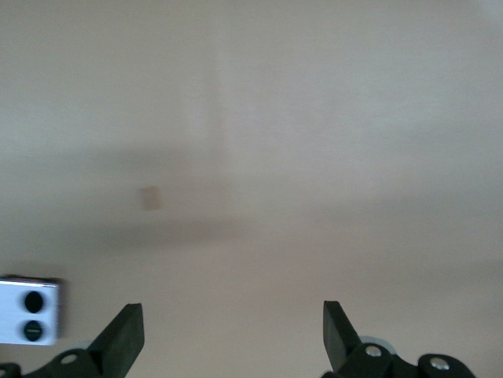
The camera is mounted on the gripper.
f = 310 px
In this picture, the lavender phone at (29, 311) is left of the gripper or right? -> left
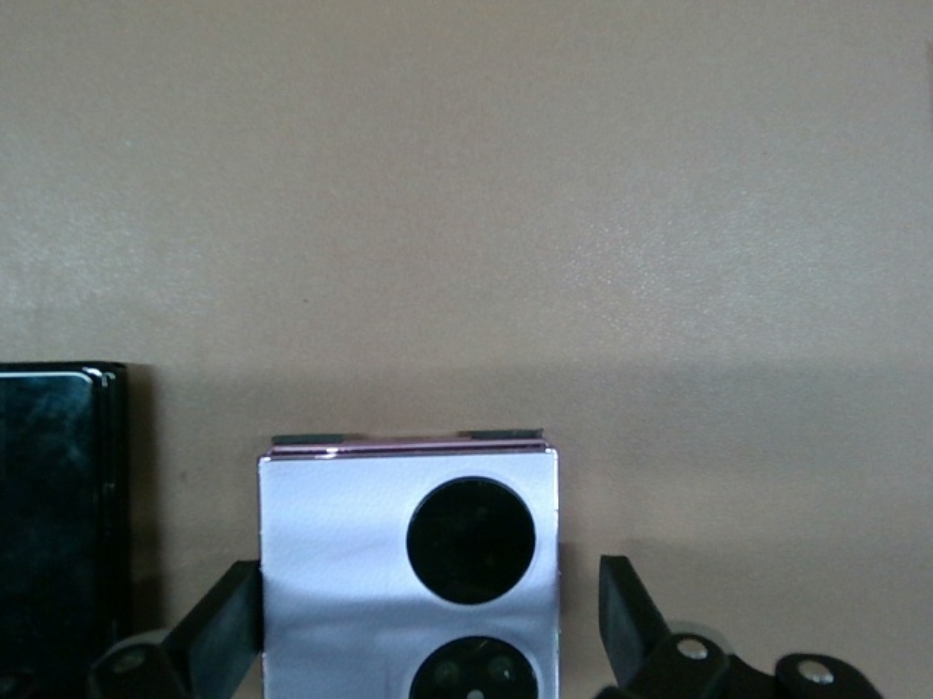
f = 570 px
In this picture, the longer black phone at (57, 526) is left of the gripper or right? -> left
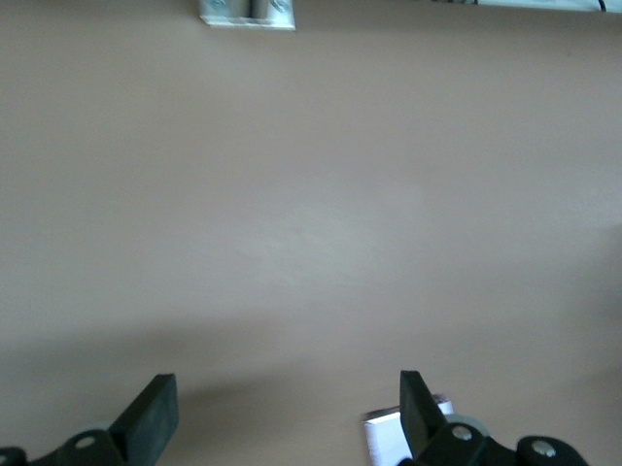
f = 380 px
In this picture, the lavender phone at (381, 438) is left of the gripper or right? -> right
